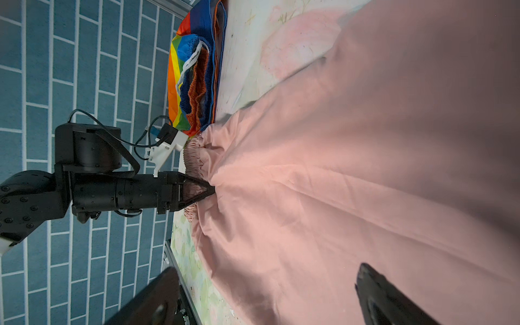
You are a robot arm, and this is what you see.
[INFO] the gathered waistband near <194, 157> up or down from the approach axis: Down.
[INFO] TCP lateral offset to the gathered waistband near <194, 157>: Left by 0.12 m.
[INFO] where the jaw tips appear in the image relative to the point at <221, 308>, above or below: Above.
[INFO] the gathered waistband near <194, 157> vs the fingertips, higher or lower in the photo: Higher.
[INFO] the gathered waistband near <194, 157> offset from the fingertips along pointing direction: 0.25 m.
